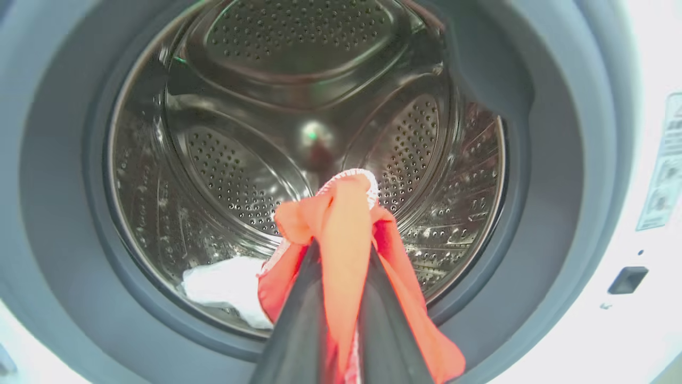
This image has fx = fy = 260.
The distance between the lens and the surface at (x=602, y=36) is 10.0 cm.
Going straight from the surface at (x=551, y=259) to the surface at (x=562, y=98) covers 9.6 cm.
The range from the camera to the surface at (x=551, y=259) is 15.4 cm.
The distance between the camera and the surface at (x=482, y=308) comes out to 19.3 cm.
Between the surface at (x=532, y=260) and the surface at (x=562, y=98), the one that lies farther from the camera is the surface at (x=532, y=260).
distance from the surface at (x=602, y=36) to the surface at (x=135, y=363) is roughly 32.2 cm
